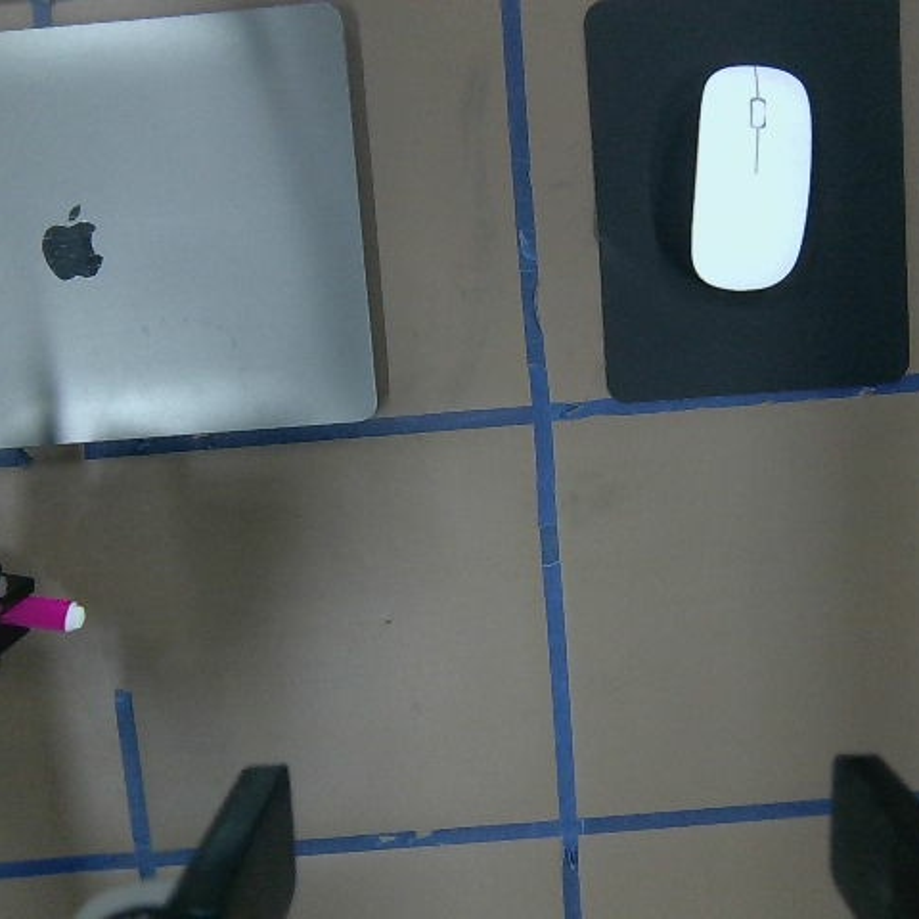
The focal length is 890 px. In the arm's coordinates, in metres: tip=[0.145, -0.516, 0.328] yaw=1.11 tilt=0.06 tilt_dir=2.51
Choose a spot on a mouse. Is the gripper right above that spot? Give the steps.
Mouse: pixel (757, 133)
Where the gripper would land: (512, 539)
Gap right in the image ≈ 0.126 m
Gap up in the image ≈ 0.205 m
Image right, in the arm's axes = (cos(yaw), sin(yaw)) = (cos(1.11), sin(1.11)) = (0.445, 0.896)
Image up, in the arm's axes = (-sin(yaw), cos(yaw)) = (-0.896, 0.445)
Move = gap right × image right + gap up × image up = 0.126 × (0.445, 0.896) + 0.205 × (-0.896, 0.445) = (-0.128, 0.204) m
New position = tip + move = (0.145, -0.516) + (-0.128, 0.204) = (0.017, -0.312) m
Distance to move = √((-0.128)² + 0.204²) = 0.241 m
Lined up (within 0.02 m)? 0.241 ≥ 0.02, so no
